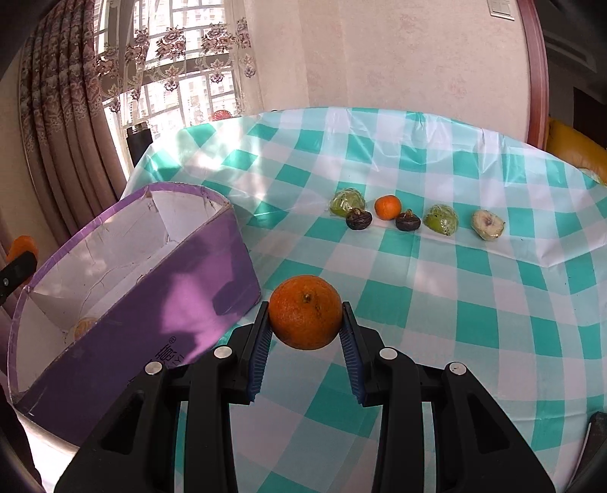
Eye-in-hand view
larger camera distance pixel x=193, y=134 or pixel x=246, y=396: pixel x=193, y=134
range pixel x=239, y=115 to pixel x=161, y=316 (cm): 133.9
range to pixel x=239, y=115 (cm): 115.4
distance from camera to pixel x=262, y=424 (cm): 15.1
depth order pixel x=371, y=239 vs pixel x=161, y=316 - farther: pixel x=371, y=239
viewer distance to pixel x=147, y=317 (cm): 13.7
